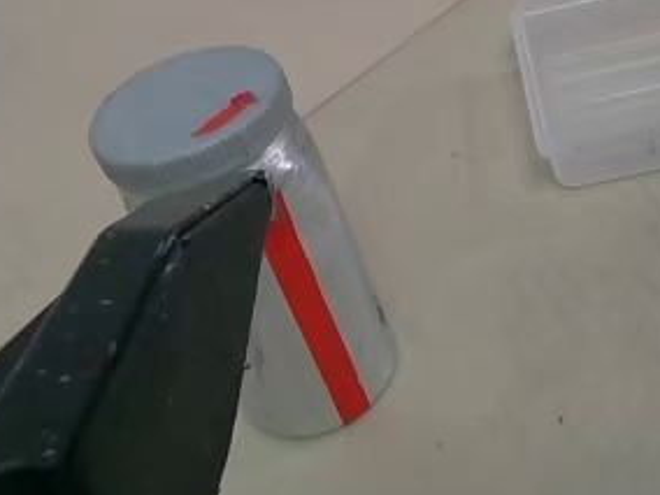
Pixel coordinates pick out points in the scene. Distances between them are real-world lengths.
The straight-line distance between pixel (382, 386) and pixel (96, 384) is 222 millimetres.
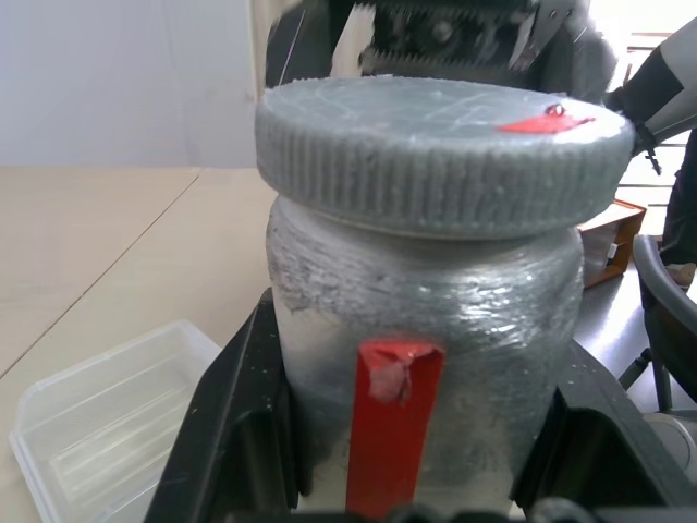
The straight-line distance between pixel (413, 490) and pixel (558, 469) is 22 millimetres.
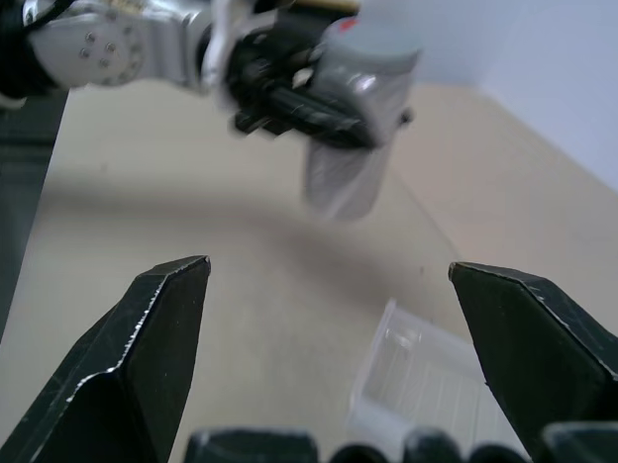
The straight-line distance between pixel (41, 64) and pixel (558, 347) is 324 millimetres.
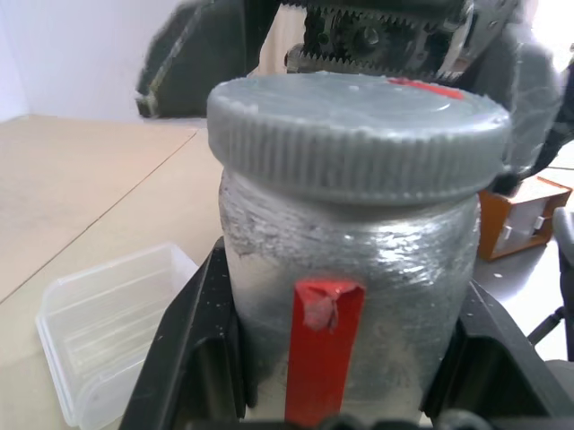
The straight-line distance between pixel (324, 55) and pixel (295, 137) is 75 millimetres.
